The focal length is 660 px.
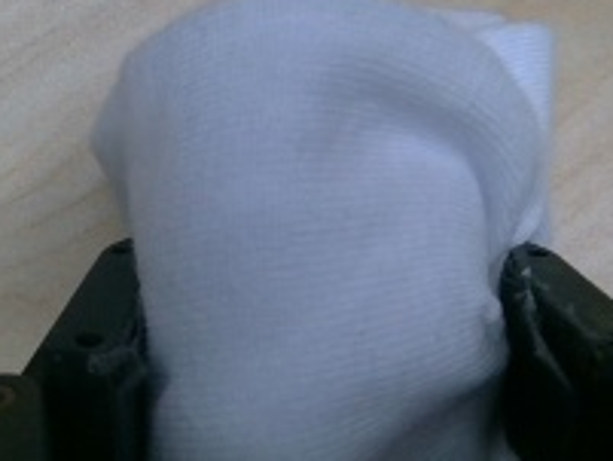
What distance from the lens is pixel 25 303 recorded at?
107 millimetres

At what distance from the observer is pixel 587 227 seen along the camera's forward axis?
0.113m

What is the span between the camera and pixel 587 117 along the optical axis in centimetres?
11.3

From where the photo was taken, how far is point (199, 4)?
109mm

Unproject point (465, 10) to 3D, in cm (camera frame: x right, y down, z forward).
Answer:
(2.6, -3.6, 11.1)

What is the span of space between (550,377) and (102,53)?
3.25 inches

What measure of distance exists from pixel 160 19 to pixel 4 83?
2.8cm

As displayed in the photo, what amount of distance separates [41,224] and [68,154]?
12mm

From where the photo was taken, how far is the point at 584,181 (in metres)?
0.113

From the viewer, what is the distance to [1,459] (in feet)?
0.193

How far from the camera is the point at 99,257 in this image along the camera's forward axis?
10.4cm

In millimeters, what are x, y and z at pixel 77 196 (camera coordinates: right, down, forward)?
(-38, -5, 107)

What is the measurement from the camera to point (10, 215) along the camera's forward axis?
4.20 inches

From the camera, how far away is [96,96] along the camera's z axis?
0.353 ft

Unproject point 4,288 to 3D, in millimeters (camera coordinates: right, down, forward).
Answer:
(-50, 10, 107)
